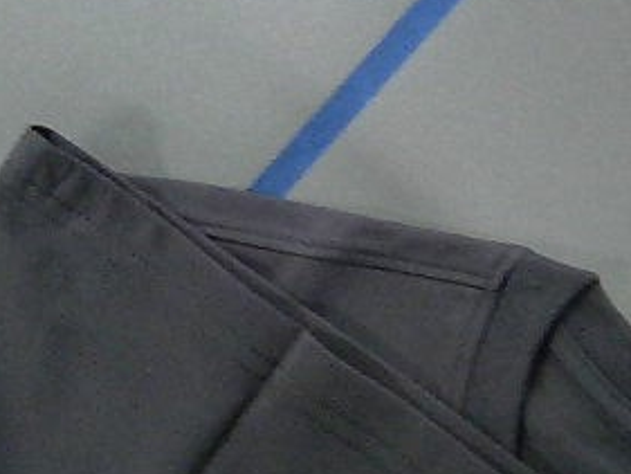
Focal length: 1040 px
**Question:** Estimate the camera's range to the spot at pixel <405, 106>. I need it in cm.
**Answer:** roughly 30.2 cm

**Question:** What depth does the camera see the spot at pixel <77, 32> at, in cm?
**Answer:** roughly 32.2 cm

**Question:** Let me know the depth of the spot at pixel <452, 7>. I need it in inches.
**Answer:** roughly 11.8 in

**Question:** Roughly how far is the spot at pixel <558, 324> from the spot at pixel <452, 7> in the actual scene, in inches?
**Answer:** roughly 3.7 in

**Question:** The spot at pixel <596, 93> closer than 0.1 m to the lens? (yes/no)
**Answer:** no

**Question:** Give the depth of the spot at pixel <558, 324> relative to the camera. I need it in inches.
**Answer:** roughly 11.4 in

